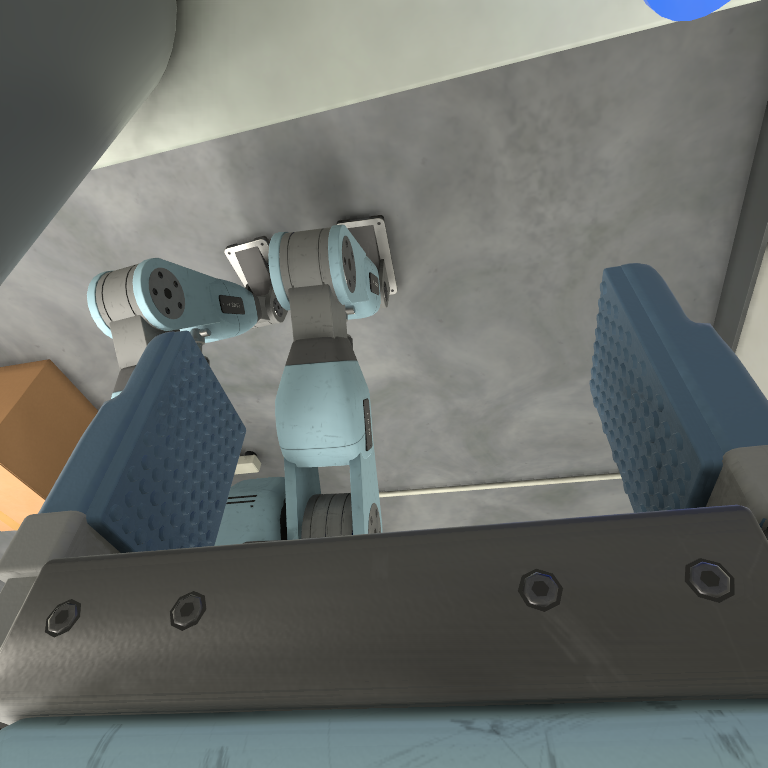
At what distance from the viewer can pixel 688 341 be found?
90 millimetres

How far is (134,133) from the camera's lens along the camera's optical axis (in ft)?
1.448

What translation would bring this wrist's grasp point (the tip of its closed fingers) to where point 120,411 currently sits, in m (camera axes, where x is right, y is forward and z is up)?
(-0.057, -0.024, -0.012)

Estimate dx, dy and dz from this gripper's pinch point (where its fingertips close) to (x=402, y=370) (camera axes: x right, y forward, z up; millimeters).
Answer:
(56, 1533, 37)

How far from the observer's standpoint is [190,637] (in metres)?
0.063

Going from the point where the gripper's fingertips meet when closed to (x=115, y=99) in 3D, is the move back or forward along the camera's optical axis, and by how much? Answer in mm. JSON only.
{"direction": "forward", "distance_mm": 163}

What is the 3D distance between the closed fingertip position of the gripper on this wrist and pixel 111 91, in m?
0.265

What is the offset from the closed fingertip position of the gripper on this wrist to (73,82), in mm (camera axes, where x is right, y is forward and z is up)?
(-146, 109, 133)

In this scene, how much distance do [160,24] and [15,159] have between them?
202 millimetres

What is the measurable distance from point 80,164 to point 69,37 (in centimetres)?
6.1

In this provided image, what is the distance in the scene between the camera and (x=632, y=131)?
3.654 ft

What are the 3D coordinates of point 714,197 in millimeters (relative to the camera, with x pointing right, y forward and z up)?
(762, 1202, 430)

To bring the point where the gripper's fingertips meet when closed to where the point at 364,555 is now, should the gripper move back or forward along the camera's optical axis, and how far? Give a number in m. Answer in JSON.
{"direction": "back", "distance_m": 0.065}

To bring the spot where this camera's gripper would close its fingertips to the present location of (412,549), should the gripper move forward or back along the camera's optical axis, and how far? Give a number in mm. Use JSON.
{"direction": "back", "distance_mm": 66}

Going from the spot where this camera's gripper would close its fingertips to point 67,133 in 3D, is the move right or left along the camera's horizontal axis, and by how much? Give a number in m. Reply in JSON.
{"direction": "left", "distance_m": 0.151}

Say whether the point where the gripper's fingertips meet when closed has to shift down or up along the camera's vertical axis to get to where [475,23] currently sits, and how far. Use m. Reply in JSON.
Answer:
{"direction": "up", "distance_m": 0.250}

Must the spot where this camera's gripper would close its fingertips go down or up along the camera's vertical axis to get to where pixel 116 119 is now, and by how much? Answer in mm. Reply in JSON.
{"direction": "up", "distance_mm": 152}

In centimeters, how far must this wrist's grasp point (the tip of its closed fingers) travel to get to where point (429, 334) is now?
143.2

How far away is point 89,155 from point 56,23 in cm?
7.2

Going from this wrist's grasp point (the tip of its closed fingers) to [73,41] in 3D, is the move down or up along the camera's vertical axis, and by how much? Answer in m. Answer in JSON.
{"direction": "up", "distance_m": 0.150}
